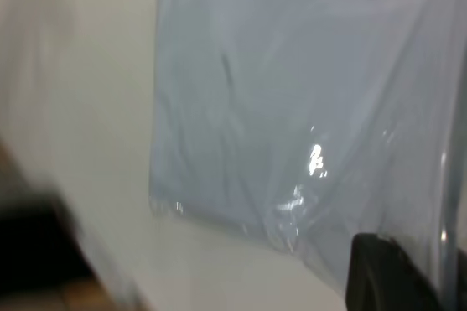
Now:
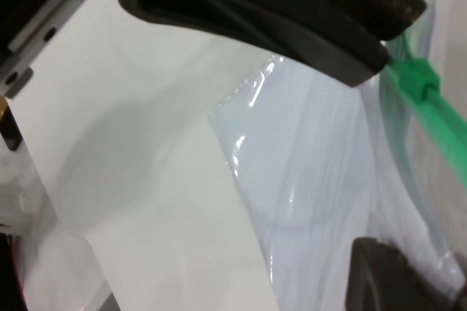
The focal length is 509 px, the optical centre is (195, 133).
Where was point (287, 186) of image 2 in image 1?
[210, 13]
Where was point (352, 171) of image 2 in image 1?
out of view
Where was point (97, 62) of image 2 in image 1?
out of view
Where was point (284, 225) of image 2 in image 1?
[221, 66]
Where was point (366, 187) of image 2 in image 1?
out of view
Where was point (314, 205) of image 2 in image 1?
[247, 21]
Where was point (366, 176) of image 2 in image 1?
out of view
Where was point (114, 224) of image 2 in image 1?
[64, 150]
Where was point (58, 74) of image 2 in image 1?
out of view
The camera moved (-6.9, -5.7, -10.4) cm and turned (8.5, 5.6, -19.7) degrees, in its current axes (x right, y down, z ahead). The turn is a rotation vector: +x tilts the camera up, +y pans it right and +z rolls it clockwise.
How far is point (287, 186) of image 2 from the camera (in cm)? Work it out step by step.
Same point in image 1: (210, 13)
Lens distortion: small
Corrected for the turn = (210, 13) rotated by (-8.5, -5.6, 19.7) degrees = (187, 93)
Shift in x = 187 - 287 = -100 px
Pixels from centre = 187 - 195 = -8 px
Depth = (focal length * move right - pixels from centre * move ahead) / shift = (509 * (-6.9) - (-8) * (-10.4)) / (-100) = (-3512.1 - 83.2) / (-100) = -3595.3 / (-100) = 36.0 cm
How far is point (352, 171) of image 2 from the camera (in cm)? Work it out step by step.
Same point in image 1: out of view, so can't triangulate
Depth by eye ≈ 32.5 cm
